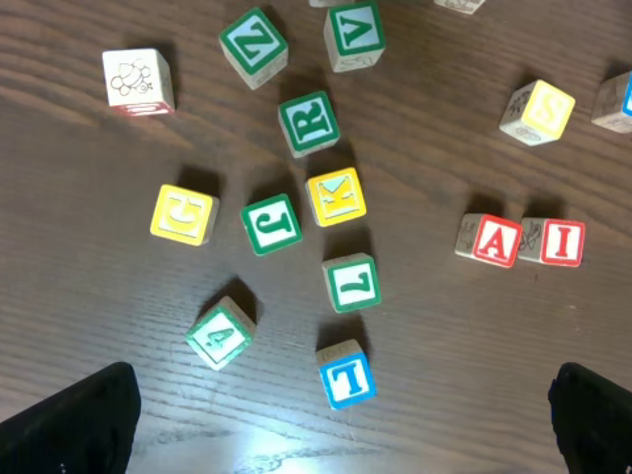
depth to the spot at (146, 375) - 0.29 meters.
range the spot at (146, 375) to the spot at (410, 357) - 0.18 meters.
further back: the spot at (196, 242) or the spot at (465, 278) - The spot at (465, 278).
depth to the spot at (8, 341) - 0.28 meters.
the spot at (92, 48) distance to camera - 0.27 meters.
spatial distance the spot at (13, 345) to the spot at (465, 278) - 0.30 meters.
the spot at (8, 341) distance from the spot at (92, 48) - 0.19 meters.
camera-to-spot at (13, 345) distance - 0.28 meters.
